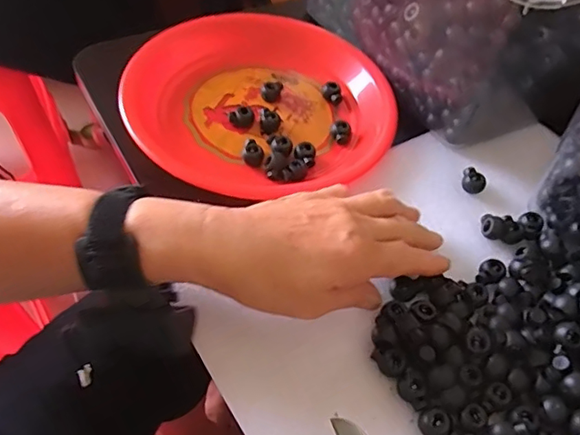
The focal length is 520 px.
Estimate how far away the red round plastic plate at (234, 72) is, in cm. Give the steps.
Edges: (118, 107), (396, 107)
Real size ≈ 24.3 cm
Size in the image = 396 - 118 = 278 px
Distance = focal length × real size / size in the image = 520 × 24.3 / 278 = 45.5 cm
